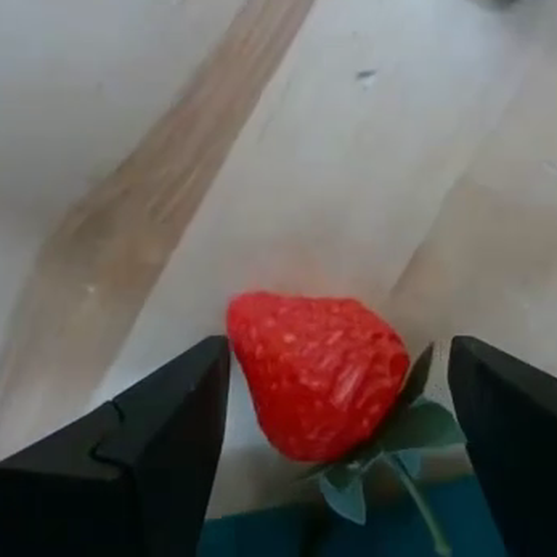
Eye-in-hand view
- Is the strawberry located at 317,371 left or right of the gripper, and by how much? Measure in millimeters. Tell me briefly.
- Should be 8 millimetres left.
